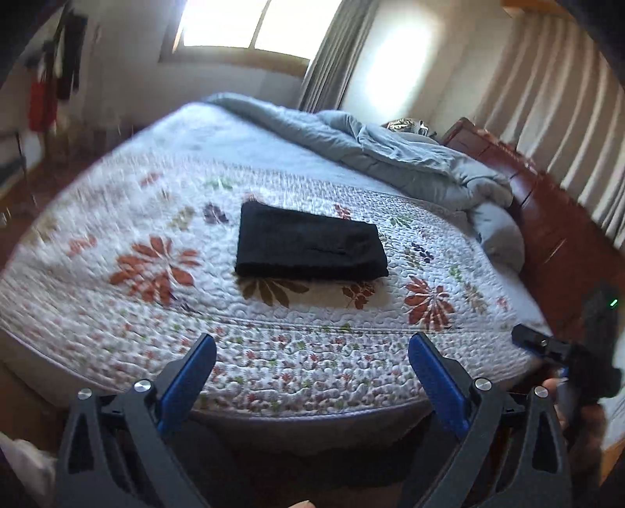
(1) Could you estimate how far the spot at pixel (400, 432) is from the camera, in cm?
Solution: 41.8 cm.
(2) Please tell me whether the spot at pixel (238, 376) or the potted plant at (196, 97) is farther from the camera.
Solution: I don't see a potted plant.
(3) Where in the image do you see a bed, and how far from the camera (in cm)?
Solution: (156, 218), 44.4 cm
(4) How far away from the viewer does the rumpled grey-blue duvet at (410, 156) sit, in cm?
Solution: 101.0 cm.
